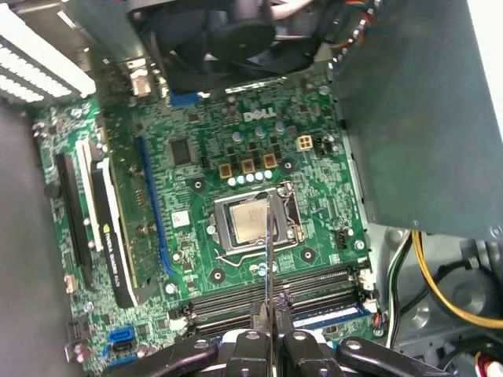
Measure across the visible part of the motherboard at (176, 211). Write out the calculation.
Physical size ≈ 24.4 cm
Edges: (55, 228), (352, 187)
Size in the image = √((352 - 55)² + (228 - 187)²) = 300 px
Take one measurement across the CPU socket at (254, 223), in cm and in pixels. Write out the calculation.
Physical size ≈ 7.0 cm
Edges: (213, 234), (297, 212)
Size in the image = √((297 - 213)² + (234 - 212)²) = 87 px
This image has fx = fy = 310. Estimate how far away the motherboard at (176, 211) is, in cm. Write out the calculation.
Depth = focal length · physical size / size in the image = 310 · 24.4 / 300 = 25.2 cm
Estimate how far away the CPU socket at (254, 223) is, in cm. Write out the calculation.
Depth = focal length · physical size / size in the image = 310 · 7.0 / 87 = 24.9 cm
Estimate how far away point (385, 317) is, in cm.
25.3
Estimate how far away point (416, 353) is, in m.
0.259
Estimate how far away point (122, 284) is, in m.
0.179
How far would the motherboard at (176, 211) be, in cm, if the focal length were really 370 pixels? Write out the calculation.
Depth = focal length · physical size / size in the image = 370 · 24.4 / 300 = 30.1 cm
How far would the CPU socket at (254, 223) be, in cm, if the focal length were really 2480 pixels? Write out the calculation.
Depth = focal length · physical size / size in the image = 2480 · 7.0 / 87 = 199.5 cm
